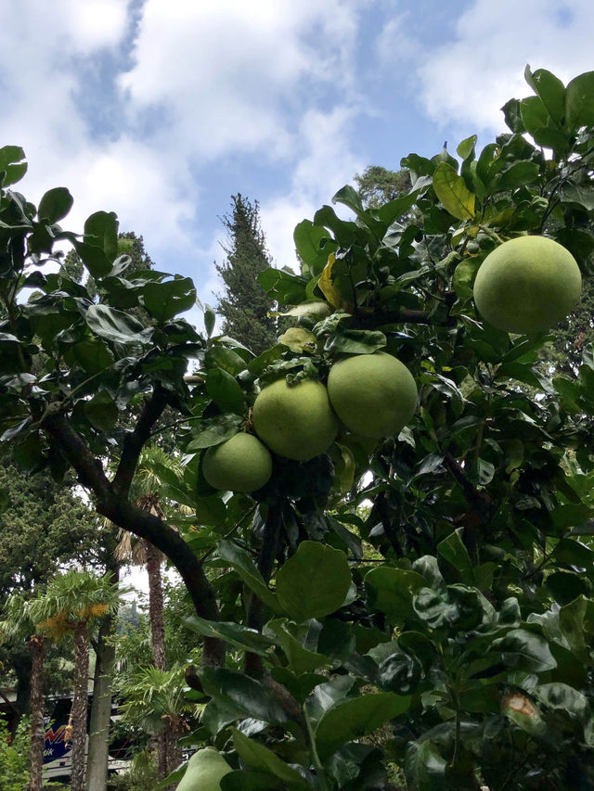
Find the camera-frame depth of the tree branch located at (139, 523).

Roughly 1.71 m

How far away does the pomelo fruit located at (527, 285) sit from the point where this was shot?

Roughly 1.57 m

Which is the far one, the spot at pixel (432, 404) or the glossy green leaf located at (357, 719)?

The spot at pixel (432, 404)

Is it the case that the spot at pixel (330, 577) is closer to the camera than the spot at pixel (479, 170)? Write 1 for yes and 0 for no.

1

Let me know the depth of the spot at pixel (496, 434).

Roughly 2.03 m

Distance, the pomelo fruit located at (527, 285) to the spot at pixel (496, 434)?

Roughly 0.53 m

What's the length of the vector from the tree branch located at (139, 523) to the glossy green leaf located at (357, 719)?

Roughly 0.59 m

